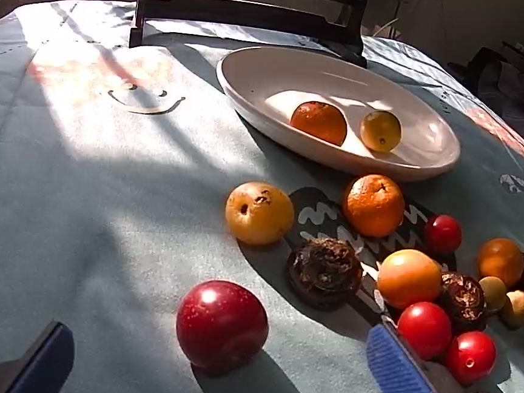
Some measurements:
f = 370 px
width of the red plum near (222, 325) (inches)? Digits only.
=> 1.5
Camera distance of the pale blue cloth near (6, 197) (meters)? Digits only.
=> 0.209
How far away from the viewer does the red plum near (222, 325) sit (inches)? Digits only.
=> 5.6
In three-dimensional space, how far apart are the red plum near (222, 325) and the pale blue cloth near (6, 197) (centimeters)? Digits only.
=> 16.1
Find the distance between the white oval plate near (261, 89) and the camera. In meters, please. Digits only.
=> 0.378
